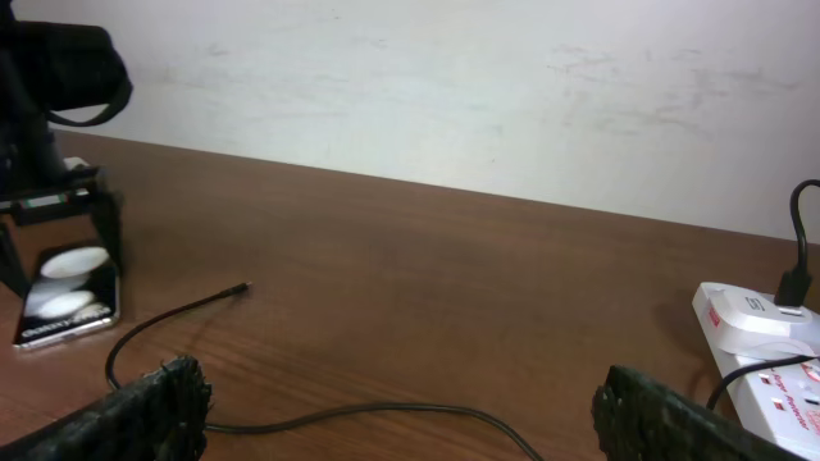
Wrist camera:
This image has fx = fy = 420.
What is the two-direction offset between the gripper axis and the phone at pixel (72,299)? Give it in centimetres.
Left by 30.1 cm, down by 13.9 cm.
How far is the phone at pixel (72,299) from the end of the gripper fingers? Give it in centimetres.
40.7 cm.
